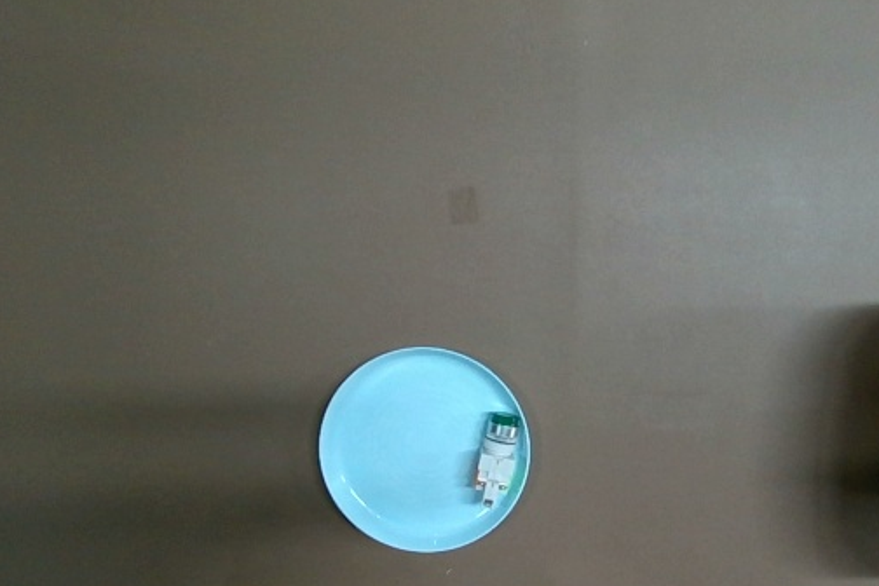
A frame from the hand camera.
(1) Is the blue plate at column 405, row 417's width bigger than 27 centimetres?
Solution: nope
